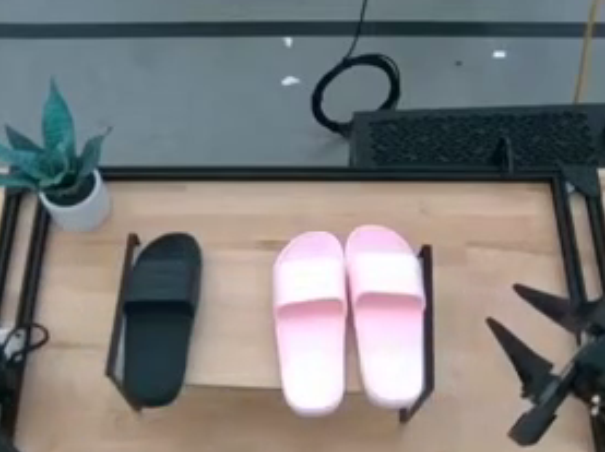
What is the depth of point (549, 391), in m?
0.601
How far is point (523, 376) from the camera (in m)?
0.634
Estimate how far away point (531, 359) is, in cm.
60.6
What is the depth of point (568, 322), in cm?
63.3
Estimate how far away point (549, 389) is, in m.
0.602
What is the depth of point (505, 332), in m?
0.622
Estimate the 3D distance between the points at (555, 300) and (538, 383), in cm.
8.3
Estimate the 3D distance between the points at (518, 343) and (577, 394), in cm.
6.4
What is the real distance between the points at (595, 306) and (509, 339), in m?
0.077
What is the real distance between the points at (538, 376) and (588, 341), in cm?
6.6
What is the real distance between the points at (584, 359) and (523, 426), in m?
0.084
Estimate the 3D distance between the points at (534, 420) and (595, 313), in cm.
10.8
